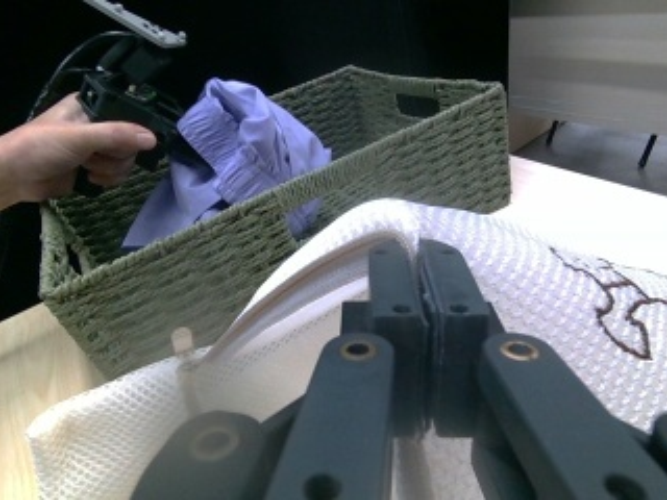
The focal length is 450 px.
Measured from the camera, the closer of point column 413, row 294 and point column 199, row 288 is point column 413, row 294.
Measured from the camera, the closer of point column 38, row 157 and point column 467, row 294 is point column 467, row 294.
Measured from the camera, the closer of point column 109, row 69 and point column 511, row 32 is point column 109, row 69.
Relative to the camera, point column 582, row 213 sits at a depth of 393 mm.
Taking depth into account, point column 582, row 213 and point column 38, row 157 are 461 mm apart.
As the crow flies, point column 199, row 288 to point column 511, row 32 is 1546 mm.
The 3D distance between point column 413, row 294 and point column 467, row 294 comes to 10 mm.
